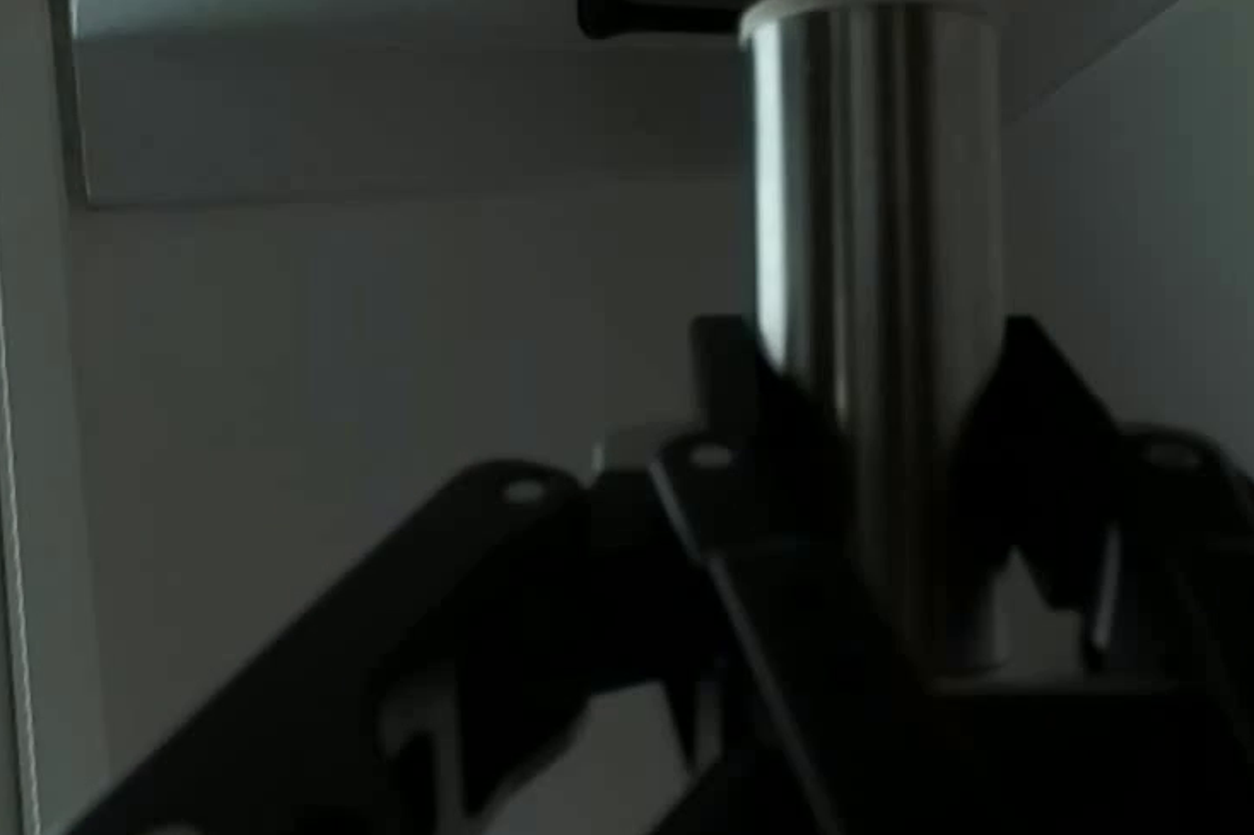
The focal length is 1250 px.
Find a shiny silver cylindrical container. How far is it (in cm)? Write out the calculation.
Pixel: (875, 142)
Endpoints: (760, 335), (1007, 325)
Size in the image = √((1007 − 760)² + (335 − 325)²) = 247 px
True size ≈ 2.9 cm
Distance from the camera = focal length × true size / size in the image = 1250 × 2.9 / 247 = 14.7 cm
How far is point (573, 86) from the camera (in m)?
0.89
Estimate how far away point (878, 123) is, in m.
0.14
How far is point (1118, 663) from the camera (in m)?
0.11
